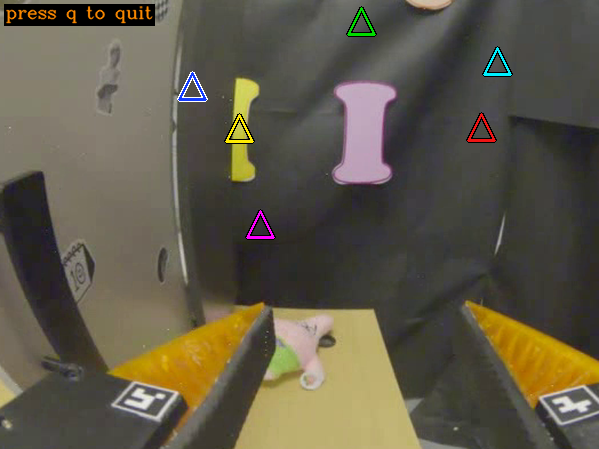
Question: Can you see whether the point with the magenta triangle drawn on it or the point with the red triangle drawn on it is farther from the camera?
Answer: point with the magenta triangle drawn on it

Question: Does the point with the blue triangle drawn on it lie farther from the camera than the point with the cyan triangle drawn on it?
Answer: no

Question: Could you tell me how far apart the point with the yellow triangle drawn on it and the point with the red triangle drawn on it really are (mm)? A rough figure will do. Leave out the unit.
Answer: 642

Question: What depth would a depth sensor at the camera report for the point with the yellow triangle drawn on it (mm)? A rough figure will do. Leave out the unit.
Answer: 921

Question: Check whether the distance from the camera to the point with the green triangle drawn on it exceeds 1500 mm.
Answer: no

